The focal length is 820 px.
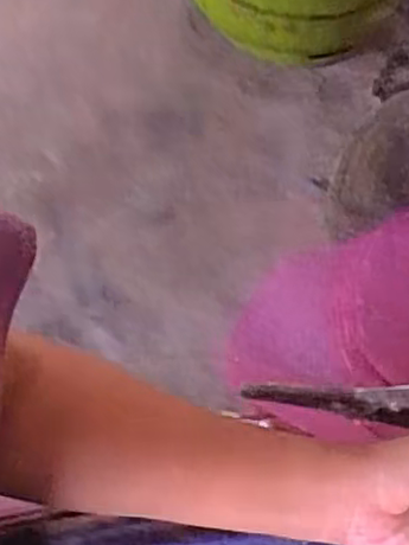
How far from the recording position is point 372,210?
0.884m

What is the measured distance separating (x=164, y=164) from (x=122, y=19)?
0.786 feet

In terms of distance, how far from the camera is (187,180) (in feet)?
2.984

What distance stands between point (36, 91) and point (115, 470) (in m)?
0.694

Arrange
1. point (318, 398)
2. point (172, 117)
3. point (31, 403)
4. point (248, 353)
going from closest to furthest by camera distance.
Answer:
point (31, 403) → point (318, 398) → point (248, 353) → point (172, 117)

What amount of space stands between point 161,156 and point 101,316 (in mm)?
227

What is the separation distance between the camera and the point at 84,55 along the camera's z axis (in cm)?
103.7

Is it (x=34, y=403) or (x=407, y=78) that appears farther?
(x=407, y=78)

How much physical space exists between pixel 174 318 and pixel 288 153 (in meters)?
0.253

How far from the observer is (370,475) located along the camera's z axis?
0.467m

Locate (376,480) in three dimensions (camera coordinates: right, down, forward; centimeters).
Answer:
(10.0, 12.1, 46.7)

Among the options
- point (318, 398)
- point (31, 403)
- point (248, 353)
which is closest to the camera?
point (31, 403)

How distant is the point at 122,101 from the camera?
39.12 inches

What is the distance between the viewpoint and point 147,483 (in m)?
0.438

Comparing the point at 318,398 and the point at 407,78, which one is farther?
the point at 407,78

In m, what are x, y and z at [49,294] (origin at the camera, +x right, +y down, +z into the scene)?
(-0.152, 0.022, 0.804)

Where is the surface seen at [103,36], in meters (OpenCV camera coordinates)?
(-0.126, -0.294, 1.046)

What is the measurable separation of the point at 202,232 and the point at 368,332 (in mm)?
201

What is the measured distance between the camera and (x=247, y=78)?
39.32 inches

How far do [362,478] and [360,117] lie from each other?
0.576 m

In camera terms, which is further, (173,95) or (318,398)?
(173,95)

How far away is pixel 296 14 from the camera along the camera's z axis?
90.8 cm

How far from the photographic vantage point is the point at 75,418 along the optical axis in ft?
1.395
